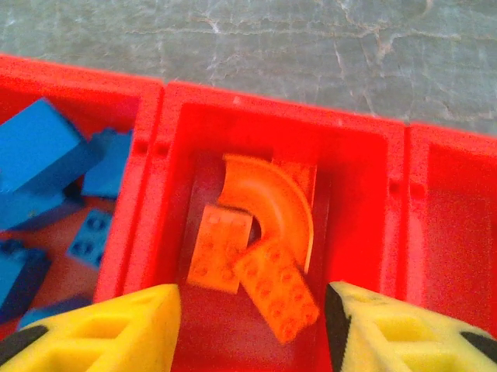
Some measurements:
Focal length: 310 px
- In the picture, do the jaws of the gripper sit to the left or to the right of the orange two-by-four brick at column 225, row 228?
= right
- If the orange two-by-four brick at column 225, row 228 had to go to where the orange lego at column 258, row 187 is, what would the move be in the camera's left/right, up/down and forward/back directions? I need it in millimeters. A rough figure will do. Count right and up and forward as positive.
= (20, 25, 3)
